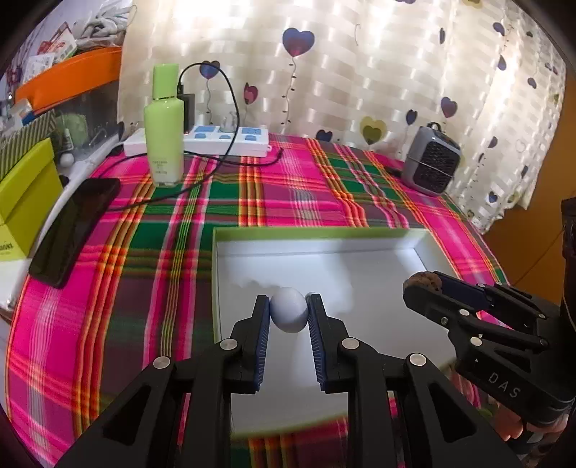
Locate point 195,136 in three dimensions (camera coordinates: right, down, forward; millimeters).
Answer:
(-148, -173, 302)

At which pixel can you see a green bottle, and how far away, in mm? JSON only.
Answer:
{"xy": [164, 126], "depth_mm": 189}

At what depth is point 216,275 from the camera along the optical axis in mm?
162

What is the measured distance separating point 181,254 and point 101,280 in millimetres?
85

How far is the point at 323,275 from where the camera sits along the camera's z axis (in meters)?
0.20

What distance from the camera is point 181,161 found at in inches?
9.45

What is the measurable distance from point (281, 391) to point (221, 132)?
368mm

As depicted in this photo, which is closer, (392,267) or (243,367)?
(243,367)

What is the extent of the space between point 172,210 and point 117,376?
0.587ft

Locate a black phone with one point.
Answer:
(74, 230)

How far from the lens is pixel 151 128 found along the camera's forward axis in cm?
18.5

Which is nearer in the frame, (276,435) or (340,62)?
(276,435)

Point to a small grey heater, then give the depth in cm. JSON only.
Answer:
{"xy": [432, 162], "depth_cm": 33.5}

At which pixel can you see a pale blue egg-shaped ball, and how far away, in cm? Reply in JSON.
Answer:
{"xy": [289, 314], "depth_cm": 10.6}

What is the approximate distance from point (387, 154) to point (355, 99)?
17.2 cm

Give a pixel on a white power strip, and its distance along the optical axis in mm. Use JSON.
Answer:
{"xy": [223, 140], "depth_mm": 307}

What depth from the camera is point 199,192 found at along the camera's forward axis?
250mm

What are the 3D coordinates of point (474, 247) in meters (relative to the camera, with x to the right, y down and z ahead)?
(0.353, 0.004, 0.310)

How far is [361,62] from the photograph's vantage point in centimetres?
34.8

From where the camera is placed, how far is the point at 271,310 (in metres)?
0.11

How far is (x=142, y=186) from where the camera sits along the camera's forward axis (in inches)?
9.40

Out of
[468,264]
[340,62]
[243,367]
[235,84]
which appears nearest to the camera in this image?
[243,367]

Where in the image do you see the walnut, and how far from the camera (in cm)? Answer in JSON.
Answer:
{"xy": [422, 280], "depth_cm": 13.5}
